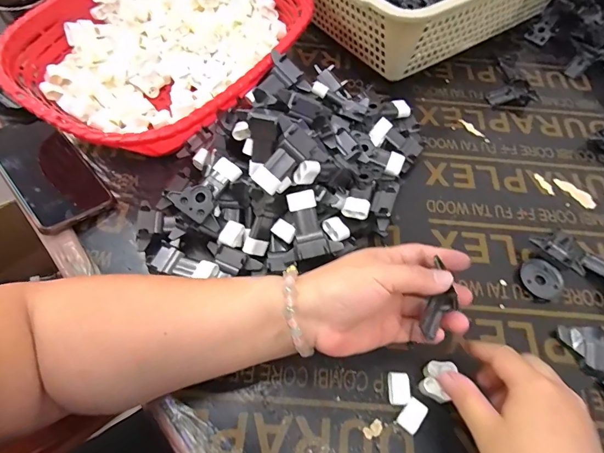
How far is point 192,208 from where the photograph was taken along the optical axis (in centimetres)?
36.7

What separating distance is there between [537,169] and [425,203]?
0.527 ft

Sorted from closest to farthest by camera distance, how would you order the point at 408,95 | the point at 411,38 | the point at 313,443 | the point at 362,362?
the point at 313,443 → the point at 362,362 → the point at 411,38 → the point at 408,95

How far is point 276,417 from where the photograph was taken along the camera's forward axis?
334 mm

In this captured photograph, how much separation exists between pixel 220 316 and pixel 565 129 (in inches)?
20.28

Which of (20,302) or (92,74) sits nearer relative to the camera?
(20,302)

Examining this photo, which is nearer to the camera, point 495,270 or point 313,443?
point 313,443

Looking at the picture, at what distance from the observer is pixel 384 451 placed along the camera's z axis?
0.326 meters

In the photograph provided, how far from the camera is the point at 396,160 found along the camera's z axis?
0.435 metres

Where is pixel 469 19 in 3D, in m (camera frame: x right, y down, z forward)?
(0.211, -0.260, 0.491)

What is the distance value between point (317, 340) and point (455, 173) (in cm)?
29.7

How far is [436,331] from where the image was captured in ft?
1.006

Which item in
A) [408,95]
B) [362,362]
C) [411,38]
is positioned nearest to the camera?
[362,362]

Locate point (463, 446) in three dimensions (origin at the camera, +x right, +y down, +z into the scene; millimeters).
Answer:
(137, 186, 331)

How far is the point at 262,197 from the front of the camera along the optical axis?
0.381 m

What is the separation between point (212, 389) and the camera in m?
0.343

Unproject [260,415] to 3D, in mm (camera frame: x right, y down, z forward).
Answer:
(-36, 162, 335)

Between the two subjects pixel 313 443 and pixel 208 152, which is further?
pixel 208 152

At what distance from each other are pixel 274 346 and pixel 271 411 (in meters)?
0.080

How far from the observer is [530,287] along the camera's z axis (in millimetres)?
401

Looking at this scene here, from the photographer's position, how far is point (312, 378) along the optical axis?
0.350 metres

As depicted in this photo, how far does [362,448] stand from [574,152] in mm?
447

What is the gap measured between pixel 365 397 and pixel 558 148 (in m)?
0.406
